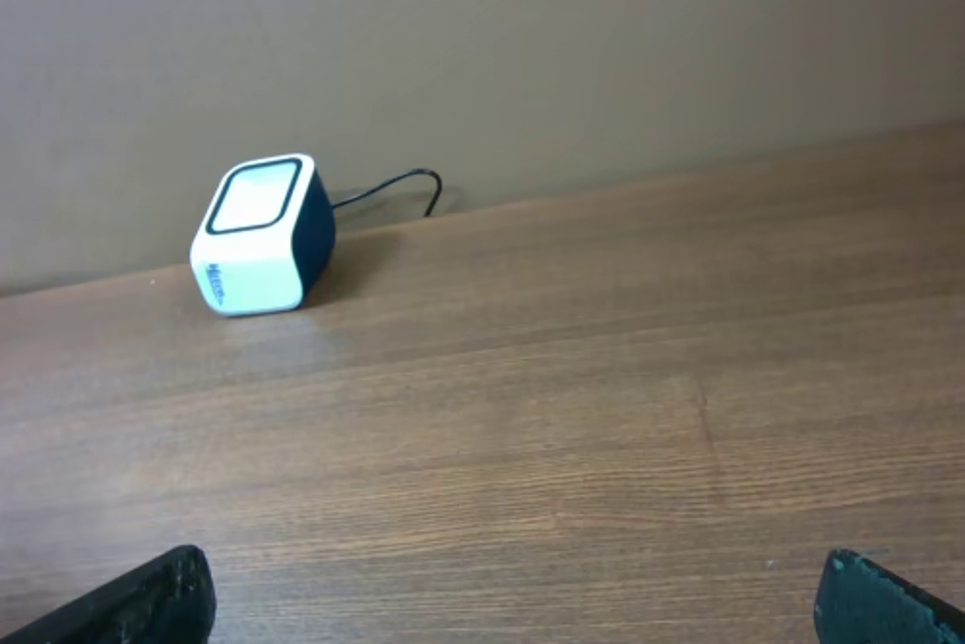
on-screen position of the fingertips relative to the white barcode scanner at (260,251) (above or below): below
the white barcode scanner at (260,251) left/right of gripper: left
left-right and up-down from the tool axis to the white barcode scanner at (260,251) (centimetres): 19.6 left, then 6.0 down
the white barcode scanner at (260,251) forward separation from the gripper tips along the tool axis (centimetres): 38.9
